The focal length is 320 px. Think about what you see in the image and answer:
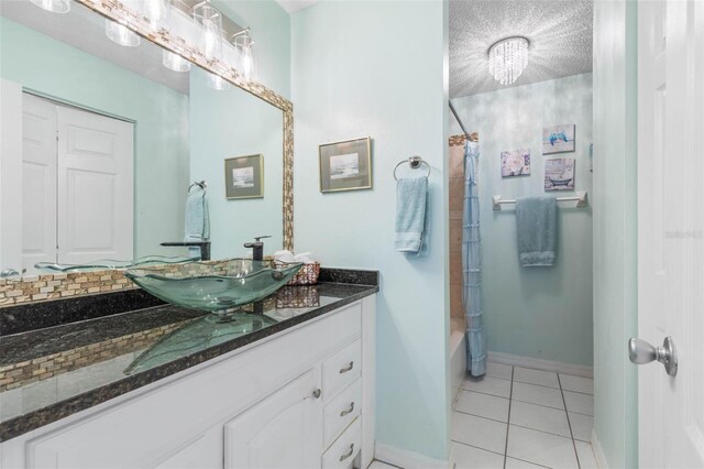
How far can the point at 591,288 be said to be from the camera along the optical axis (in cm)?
262

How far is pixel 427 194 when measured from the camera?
5.08 feet

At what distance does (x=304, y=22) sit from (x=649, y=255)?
6.53 ft

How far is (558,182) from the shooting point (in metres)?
2.71

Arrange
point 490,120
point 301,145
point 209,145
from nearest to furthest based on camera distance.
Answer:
point 209,145
point 301,145
point 490,120

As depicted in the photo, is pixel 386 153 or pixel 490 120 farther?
pixel 490 120

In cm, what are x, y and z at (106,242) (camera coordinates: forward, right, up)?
(110, -83, -3)

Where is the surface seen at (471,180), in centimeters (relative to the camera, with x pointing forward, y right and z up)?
(255, 94, 43)

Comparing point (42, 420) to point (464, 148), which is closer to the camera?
point (42, 420)

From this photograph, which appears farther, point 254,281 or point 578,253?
point 578,253

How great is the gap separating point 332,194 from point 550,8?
1.74 meters

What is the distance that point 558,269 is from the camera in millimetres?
2742

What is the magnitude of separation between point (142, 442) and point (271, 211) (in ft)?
4.19

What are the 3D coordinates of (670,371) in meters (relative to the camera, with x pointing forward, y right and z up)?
(0.65, 0.64, -0.28)

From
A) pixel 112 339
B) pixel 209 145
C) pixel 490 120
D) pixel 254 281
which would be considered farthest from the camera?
pixel 490 120

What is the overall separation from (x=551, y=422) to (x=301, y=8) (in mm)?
2914

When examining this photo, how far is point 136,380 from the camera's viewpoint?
2.05 ft

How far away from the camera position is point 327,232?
6.01 feet

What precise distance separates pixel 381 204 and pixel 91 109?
3.96ft

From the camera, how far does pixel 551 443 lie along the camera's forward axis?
1801 mm

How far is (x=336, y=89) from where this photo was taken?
1794 millimetres

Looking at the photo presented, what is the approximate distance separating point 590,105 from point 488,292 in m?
1.77

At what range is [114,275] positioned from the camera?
43.8 inches
